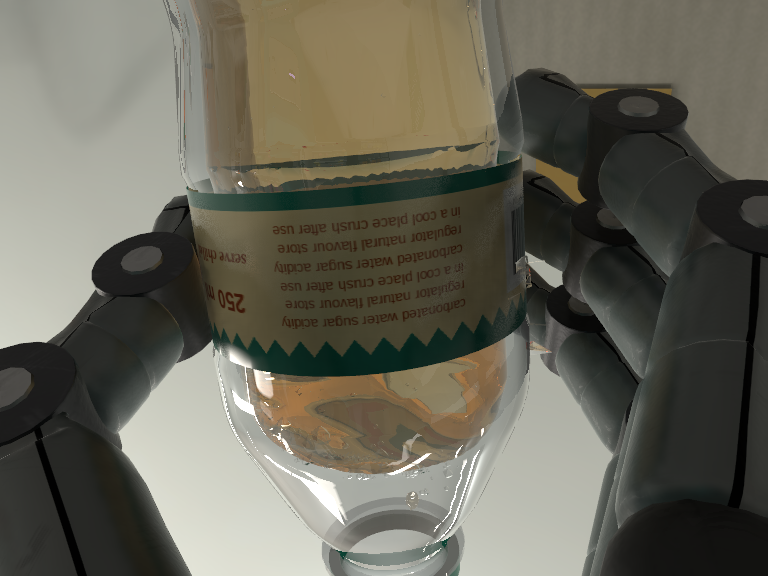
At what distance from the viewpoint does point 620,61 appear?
0.753 feet

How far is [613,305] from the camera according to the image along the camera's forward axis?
95mm

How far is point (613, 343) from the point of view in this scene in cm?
11.0

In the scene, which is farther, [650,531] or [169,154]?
[169,154]

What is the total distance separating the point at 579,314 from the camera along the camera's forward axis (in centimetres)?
11.4

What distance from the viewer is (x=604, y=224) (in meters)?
0.101

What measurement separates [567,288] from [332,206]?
0.161 feet

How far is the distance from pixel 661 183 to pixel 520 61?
0.184m

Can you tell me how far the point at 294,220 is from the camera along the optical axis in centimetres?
8.4

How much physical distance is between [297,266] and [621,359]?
5.8 centimetres

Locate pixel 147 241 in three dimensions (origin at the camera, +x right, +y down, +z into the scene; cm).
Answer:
(-4.0, -0.8, 10.6)

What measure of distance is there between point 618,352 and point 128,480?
3.10 inches

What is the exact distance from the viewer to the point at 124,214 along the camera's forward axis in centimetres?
82.8

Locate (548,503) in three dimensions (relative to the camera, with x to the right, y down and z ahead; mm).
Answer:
(183, 240, 702)

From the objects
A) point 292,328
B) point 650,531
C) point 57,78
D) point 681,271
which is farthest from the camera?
point 57,78

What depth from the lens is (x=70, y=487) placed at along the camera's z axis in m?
0.070

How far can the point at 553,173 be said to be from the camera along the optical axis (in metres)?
0.257

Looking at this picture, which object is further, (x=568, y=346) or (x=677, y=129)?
(x=568, y=346)

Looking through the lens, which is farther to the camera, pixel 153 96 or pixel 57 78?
pixel 57 78

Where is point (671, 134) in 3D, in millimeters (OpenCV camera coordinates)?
(39, -21, 86)

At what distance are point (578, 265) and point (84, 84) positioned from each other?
79.9 centimetres

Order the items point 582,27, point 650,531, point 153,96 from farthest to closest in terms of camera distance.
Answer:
point 153,96, point 582,27, point 650,531

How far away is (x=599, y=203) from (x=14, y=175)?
996mm
